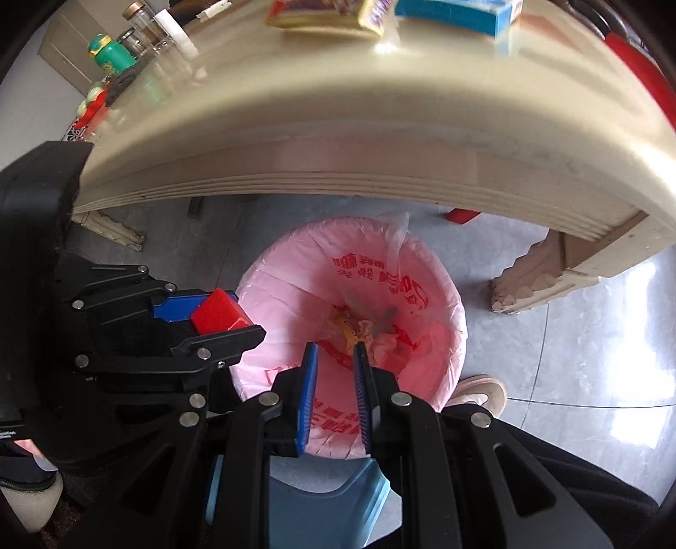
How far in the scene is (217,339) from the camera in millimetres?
123

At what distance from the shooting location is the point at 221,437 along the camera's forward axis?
0.208 feet

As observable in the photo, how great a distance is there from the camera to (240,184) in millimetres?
207

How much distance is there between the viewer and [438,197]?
166 millimetres

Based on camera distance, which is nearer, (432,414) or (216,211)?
(432,414)

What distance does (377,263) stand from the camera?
34.2 cm

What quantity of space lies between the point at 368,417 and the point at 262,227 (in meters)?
0.63

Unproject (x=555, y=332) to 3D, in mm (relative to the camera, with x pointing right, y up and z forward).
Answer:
(471, -101, 397)

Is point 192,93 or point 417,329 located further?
point 417,329

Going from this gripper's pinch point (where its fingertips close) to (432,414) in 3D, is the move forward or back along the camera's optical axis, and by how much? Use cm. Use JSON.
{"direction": "back", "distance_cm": 6.2}

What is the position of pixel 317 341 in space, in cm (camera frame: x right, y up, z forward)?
(-3.4, -10.8, 49.5)

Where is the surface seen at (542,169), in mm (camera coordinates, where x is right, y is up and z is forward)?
(102, 56, 87)

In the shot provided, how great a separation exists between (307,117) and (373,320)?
1.344 feet

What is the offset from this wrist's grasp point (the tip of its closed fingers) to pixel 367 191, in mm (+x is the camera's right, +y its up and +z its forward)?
(23, 106, 56)

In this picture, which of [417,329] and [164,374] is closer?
[164,374]

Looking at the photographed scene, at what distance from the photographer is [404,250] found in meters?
0.26

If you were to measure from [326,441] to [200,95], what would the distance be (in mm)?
314

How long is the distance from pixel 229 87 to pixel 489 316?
1.746ft

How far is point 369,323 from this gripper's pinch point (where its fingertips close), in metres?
0.35

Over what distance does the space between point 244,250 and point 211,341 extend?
556mm

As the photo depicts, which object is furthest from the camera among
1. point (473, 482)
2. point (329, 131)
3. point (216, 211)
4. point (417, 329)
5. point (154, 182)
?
point (216, 211)

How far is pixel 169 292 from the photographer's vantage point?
0.13 meters

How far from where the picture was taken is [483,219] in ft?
1.63

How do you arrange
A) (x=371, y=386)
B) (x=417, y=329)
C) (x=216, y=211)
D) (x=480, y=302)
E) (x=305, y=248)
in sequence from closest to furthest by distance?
(x=371, y=386), (x=305, y=248), (x=417, y=329), (x=480, y=302), (x=216, y=211)

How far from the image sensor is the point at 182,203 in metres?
0.76

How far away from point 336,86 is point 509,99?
7.0 cm

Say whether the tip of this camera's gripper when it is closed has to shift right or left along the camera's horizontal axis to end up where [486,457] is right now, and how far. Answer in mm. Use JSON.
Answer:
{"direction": "right", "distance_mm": 38}
